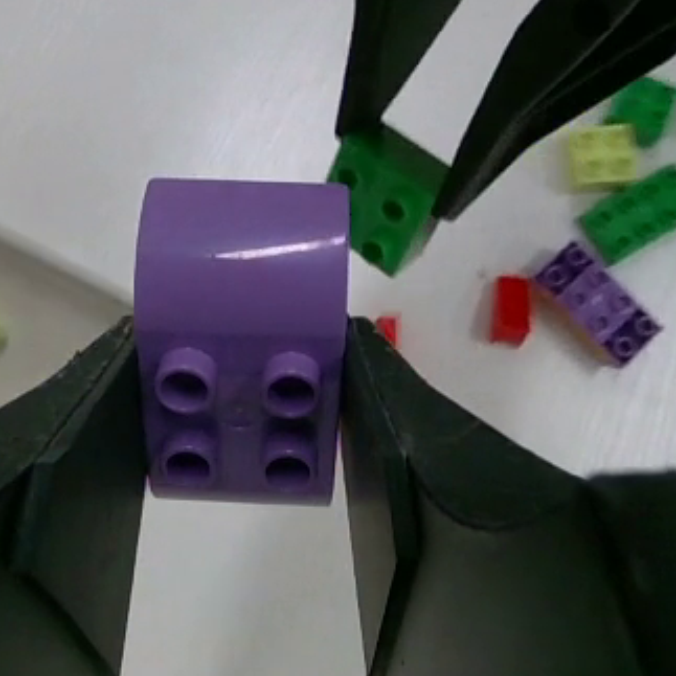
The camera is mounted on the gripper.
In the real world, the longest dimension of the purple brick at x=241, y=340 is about 5 cm.
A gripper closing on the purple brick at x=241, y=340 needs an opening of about 3 cm.
